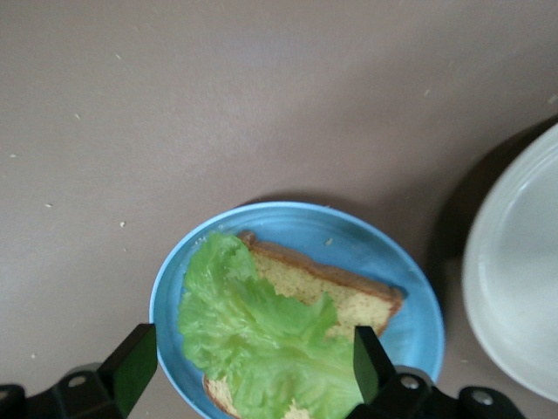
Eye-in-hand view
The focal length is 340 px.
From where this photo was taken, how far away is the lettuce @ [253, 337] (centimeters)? ~21.7cm
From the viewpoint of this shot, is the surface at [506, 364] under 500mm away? yes
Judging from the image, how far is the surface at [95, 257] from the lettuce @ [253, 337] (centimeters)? ~14.2cm
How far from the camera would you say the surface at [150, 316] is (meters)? ~0.237m
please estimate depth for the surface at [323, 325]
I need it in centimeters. ~21.3cm
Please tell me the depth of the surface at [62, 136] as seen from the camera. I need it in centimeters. ~23.8cm
